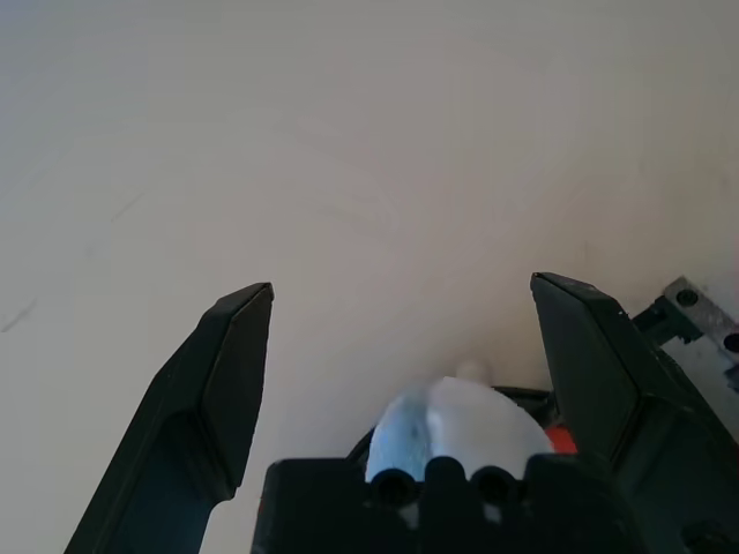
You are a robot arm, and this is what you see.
Measured from the camera, point column 203, row 434 is 3.2in away.
In camera coordinates, point column 340, row 439 has a depth of 8.9in.
Between point column 381, row 509 and point column 669, row 259, the lens is nearest to point column 381, row 509.
Checking point column 473, row 362 against point column 610, row 331, the one with less depth is point column 610, row 331.
In the real scene, point column 340, row 439 and point column 473, row 362 are separated by 3.1in, point to point.
The distance from the camera to point column 243, row 316 is 4.1in.
In the real scene, point column 381, row 509 and point column 669, row 259 are separated by 10.3in, point to point.
Point column 610, row 331 and point column 203, row 434 sit about 3.1in from each other.
